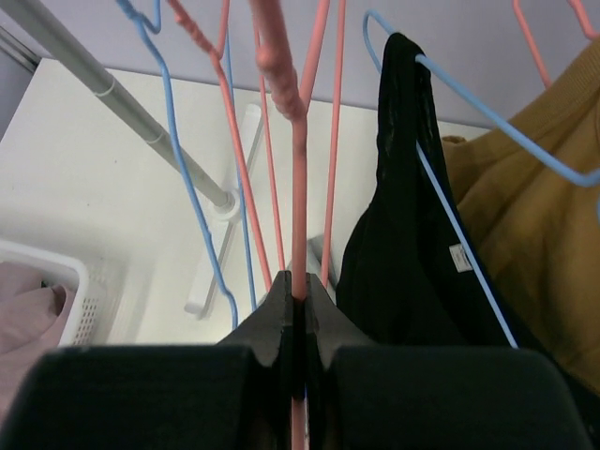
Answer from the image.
Which sits in front relative to the camera, the spot at <483, 402> or the spot at <455, 53>?
The spot at <483, 402> is closest.
How far does the spot at <137, 312> lie from the point of view of this shot?
Somewhere near 59.0 cm.
How far are the spot at <38, 332> and the spot at <137, 312> from each other?
About 13.1 cm.
Need depth of the spot at <184, 248> from the camera.
It's 60.7 cm away.
What's the 3D distance the spot at <184, 248> to the spot at <158, 213>?
Roughly 8.3 cm in a straight line.
how far away is the spot at <158, 213> from the camera in this shot
Its depth is about 63.0 cm.
